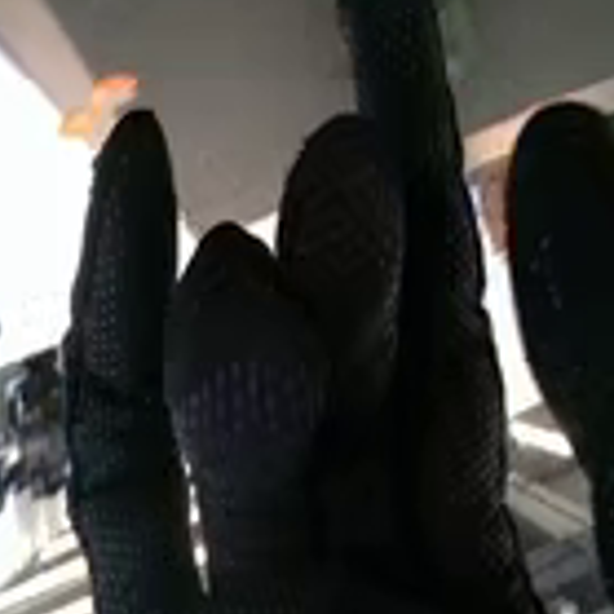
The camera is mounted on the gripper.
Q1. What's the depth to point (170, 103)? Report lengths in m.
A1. 0.166 m

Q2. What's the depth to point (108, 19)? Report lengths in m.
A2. 0.122 m

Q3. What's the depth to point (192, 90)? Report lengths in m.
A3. 0.163 m

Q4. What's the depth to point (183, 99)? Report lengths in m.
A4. 0.166 m

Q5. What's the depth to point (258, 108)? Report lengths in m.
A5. 0.190 m

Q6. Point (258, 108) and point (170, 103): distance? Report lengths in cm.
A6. 3.7 cm

